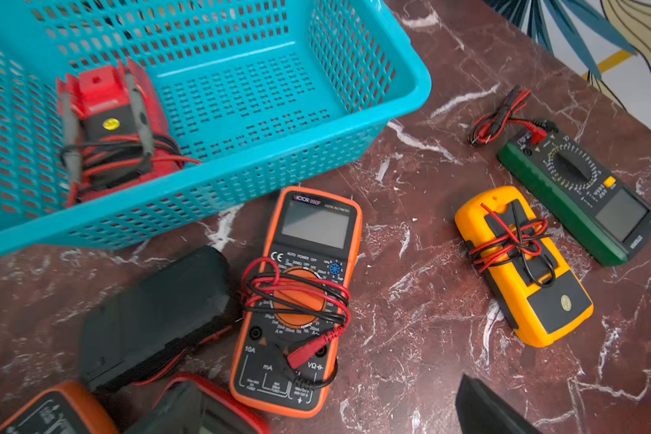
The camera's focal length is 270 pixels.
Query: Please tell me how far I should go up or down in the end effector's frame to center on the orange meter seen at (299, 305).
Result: 5.1 cm down
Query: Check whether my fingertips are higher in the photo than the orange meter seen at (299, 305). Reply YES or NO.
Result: NO
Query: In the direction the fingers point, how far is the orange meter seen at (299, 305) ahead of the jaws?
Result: about 10.3 cm
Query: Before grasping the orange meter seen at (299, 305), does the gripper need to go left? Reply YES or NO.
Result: YES
